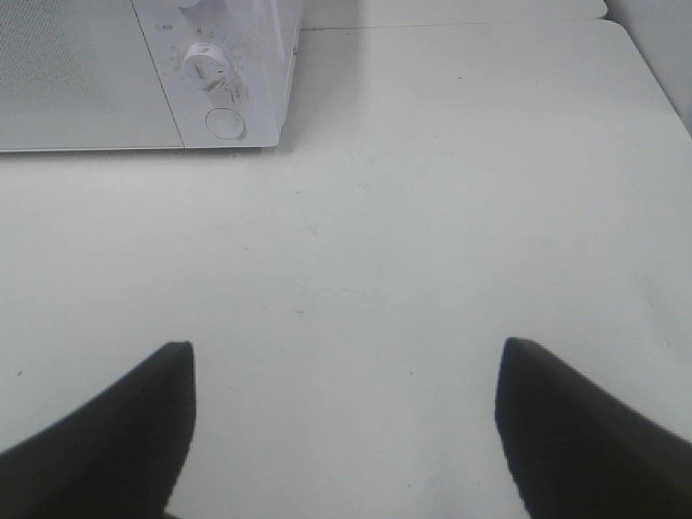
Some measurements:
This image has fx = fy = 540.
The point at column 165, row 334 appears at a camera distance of 41cm.
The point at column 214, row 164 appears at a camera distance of 53cm.
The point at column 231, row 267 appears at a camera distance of 45cm.
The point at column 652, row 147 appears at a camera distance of 52cm.
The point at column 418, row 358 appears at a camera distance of 39cm.
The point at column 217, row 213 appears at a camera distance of 49cm.
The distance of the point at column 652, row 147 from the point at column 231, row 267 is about 41cm.
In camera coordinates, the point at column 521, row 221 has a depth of 47cm.
